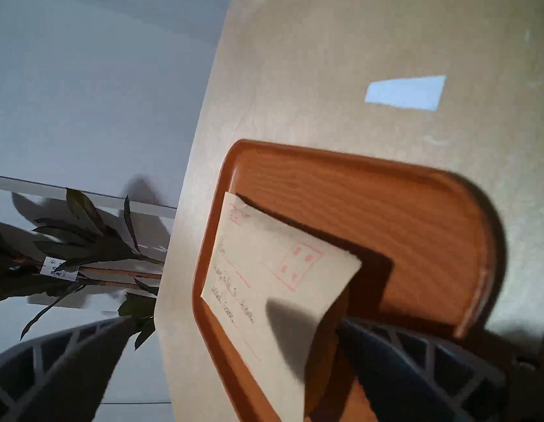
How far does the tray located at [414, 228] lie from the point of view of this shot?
0.122 m

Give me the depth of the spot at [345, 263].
0.124 m

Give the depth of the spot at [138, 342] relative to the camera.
1.048 m

